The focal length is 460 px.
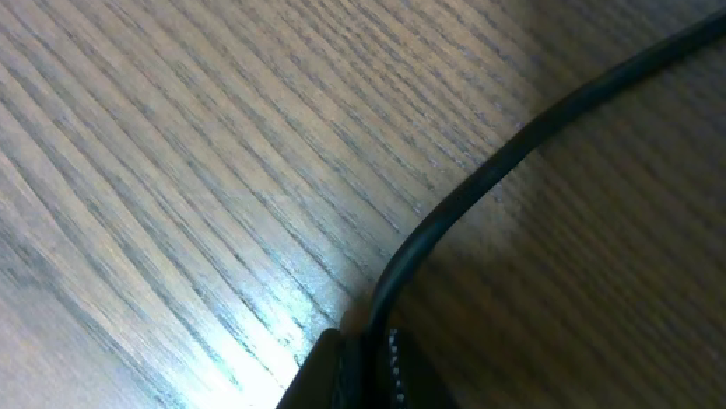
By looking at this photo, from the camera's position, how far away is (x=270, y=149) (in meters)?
0.104

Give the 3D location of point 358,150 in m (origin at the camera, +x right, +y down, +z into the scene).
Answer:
(-0.001, -0.012, 0.101)

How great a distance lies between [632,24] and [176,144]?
104mm

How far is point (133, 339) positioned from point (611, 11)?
130 millimetres

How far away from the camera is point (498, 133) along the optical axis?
9.6 cm

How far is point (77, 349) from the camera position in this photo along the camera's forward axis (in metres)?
0.110

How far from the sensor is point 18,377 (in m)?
0.113

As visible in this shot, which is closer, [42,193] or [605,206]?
[605,206]

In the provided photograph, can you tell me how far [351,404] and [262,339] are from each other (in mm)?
31

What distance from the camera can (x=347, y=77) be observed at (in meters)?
0.102

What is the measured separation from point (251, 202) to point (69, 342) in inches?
2.24

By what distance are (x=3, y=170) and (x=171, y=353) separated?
64mm

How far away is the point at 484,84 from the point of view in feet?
0.318

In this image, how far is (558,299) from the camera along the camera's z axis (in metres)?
0.093

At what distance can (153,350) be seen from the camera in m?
0.107

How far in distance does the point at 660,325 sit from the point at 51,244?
0.457 feet

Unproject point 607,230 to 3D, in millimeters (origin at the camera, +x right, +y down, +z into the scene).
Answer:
(50, 5, 92)

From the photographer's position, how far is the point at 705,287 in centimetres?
8.9

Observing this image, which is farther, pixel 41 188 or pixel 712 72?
pixel 41 188

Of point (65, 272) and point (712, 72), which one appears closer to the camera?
point (712, 72)

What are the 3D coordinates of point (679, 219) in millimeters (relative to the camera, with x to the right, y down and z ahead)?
(64, 3, 90)
